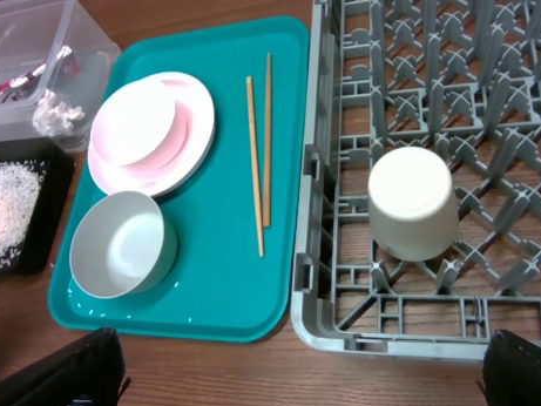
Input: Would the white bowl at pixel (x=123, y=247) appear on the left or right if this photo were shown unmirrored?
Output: Left
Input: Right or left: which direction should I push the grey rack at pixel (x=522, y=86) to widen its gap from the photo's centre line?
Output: Right
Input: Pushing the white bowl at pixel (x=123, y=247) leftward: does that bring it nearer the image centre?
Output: No
